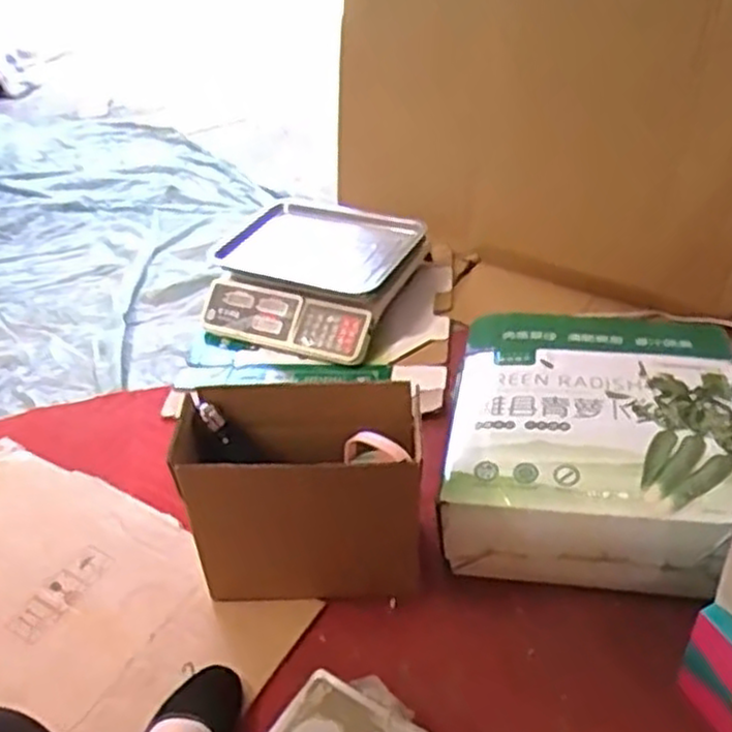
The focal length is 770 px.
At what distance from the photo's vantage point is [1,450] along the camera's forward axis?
1243mm

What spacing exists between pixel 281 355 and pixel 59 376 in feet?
1.38

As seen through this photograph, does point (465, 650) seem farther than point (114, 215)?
No

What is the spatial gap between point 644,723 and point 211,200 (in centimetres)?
156.9

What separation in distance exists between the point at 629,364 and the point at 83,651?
784mm

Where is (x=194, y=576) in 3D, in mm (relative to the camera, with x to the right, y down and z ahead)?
(-222, 273, 1005)

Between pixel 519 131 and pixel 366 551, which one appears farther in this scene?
pixel 519 131

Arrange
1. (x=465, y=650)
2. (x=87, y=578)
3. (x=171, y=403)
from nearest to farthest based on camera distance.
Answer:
1. (x=465, y=650)
2. (x=87, y=578)
3. (x=171, y=403)

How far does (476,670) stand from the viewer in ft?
2.84

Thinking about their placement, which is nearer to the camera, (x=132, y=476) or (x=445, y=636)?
(x=445, y=636)

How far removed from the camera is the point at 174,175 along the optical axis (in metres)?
2.13

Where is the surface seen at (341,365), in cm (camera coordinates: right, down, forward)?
(-4.2, -0.1, 133.0)

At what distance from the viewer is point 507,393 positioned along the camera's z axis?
3.318ft

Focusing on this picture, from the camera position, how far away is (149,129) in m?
2.42

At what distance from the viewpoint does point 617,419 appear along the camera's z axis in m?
0.95

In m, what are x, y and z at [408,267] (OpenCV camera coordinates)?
(0.078, -0.180, 1.416)

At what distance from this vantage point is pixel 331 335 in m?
1.33

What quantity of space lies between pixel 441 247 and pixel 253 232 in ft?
1.23

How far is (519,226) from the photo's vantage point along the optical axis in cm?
150.2

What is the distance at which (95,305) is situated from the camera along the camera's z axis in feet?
5.23

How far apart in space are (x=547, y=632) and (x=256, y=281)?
2.577ft

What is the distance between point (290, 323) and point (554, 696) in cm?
75.4

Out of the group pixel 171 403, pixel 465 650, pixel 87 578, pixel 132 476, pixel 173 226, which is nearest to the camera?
pixel 465 650
